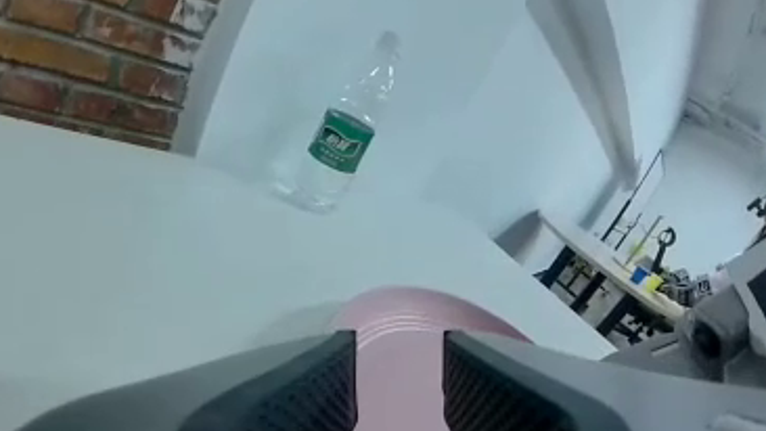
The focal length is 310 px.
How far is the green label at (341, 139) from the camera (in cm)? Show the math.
Physical span ≈ 5.9 cm
Edge pixels: (328, 166), (352, 118)
Apparent span = √((352 - 328)² + (166 - 118)²) = 54 px
Distance from the camera = focal length · physical span / apparent span = 310 · 5.9 / 54 = 33.9 cm
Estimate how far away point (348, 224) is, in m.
0.389
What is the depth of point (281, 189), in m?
0.380
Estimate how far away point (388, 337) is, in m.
0.234
